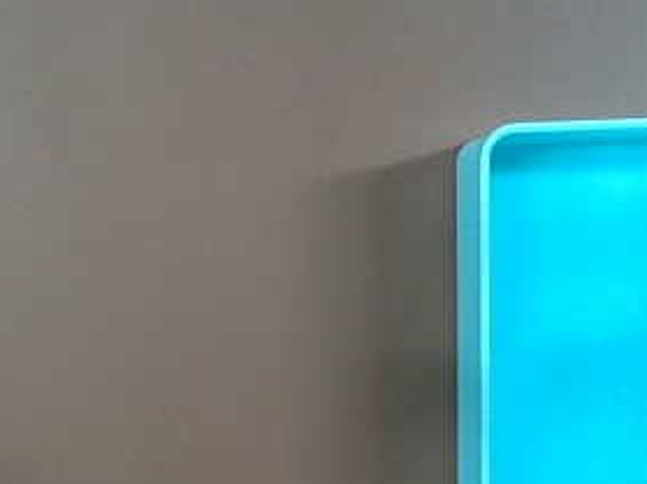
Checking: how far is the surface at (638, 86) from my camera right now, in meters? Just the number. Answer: 0.493
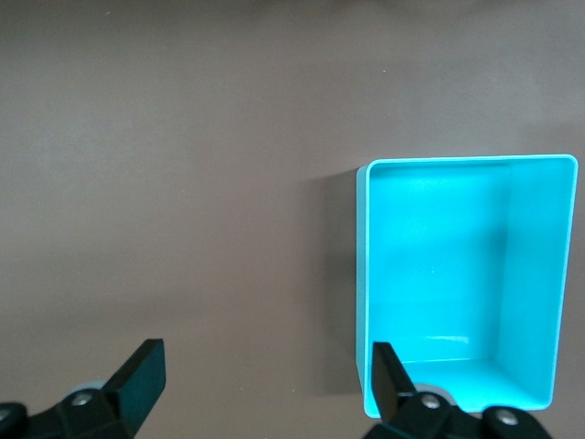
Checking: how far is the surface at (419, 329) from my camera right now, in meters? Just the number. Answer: 0.526
